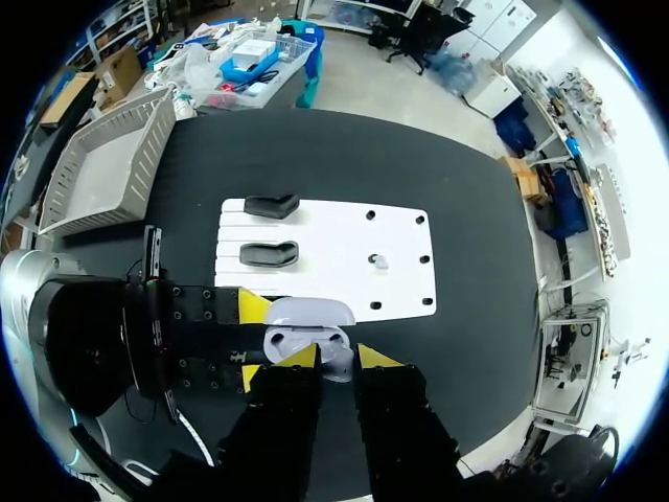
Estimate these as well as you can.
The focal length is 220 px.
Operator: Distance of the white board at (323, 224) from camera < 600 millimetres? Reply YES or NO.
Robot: YES
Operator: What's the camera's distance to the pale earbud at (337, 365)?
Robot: The estimated depth of the pale earbud at (337, 365) from the camera is 105 millimetres.
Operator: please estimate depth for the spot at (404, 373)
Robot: Looking through the camera, the spot at (404, 373) is about 82 millimetres away.
